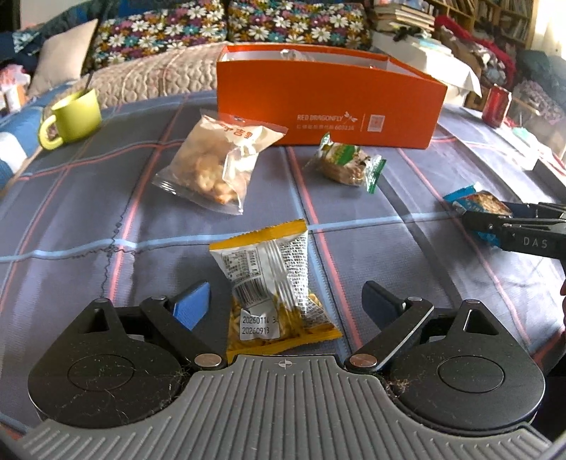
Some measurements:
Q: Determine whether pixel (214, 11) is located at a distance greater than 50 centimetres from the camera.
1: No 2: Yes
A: 2
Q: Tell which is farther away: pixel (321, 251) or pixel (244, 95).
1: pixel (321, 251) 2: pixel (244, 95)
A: 2
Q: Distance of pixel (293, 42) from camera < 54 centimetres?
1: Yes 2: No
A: 2
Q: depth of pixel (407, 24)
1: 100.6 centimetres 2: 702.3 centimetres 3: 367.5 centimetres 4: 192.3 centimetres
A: 1
